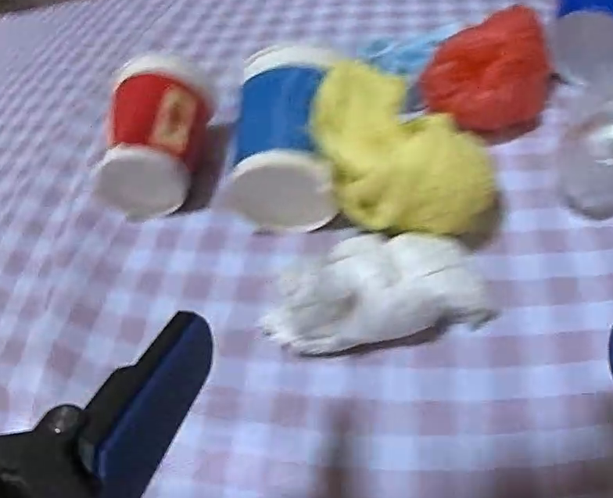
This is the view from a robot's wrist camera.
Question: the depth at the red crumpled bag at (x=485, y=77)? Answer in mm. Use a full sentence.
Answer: The camera is separated from the red crumpled bag at (x=485, y=77) by 236mm.

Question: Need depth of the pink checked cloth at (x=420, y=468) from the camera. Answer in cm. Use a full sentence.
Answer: Along the camera's viewing axis, the pink checked cloth at (x=420, y=468) is 16.3cm out.

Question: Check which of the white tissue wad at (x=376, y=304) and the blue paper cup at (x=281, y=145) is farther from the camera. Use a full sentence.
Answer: Of the white tissue wad at (x=376, y=304) and the blue paper cup at (x=281, y=145), the one farther from the camera is the blue paper cup.

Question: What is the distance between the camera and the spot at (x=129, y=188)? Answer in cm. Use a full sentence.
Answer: From the viewpoint of this photo, the spot at (x=129, y=188) is 25.7cm away.

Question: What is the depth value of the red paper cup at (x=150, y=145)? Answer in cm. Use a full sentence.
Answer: In camera coordinates, the red paper cup at (x=150, y=145) has a depth of 24.5cm.

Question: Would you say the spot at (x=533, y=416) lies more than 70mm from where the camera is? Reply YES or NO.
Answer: YES

